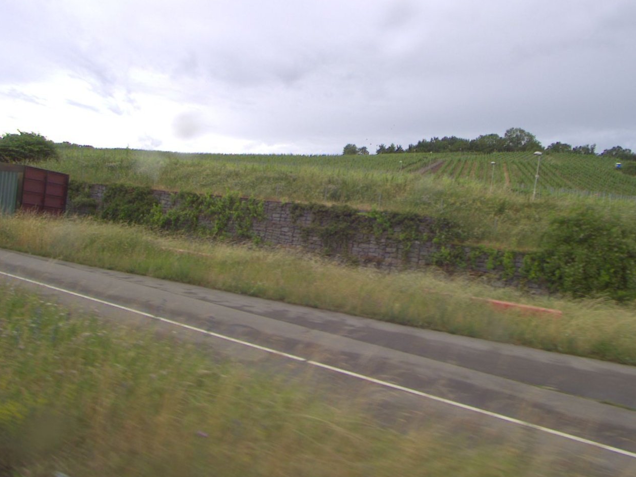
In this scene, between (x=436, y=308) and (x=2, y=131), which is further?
(x=2, y=131)

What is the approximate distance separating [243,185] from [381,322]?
59.0 feet

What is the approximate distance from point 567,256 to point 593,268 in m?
0.97

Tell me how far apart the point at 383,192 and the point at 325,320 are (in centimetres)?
1524

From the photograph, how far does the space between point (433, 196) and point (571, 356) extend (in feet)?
48.8

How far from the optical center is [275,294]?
12.7 meters

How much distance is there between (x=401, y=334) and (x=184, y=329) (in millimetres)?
4414

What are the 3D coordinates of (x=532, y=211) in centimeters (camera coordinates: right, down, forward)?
(937, -115, 2164)

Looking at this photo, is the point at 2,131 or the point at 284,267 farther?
the point at 2,131

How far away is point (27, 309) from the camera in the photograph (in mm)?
6743

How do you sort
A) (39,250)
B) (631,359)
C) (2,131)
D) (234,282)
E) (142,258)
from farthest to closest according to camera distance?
1. (2,131)
2. (39,250)
3. (142,258)
4. (234,282)
5. (631,359)

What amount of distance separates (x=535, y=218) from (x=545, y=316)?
34.8ft

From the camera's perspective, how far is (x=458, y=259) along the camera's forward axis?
19.2m

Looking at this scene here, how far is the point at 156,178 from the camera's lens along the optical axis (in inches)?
1180

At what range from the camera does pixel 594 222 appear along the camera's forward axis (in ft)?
57.0

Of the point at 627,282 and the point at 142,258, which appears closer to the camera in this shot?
the point at 142,258

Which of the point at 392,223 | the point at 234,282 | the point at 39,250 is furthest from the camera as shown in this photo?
the point at 392,223

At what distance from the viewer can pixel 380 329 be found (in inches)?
414

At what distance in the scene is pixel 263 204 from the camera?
24335mm

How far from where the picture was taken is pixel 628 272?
1597 centimetres

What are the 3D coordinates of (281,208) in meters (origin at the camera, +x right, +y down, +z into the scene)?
(-1.70, -1.35, 23.93)

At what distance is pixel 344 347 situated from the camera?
827 cm

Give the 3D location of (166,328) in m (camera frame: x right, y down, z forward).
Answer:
(-2.46, 1.42, 8.22)
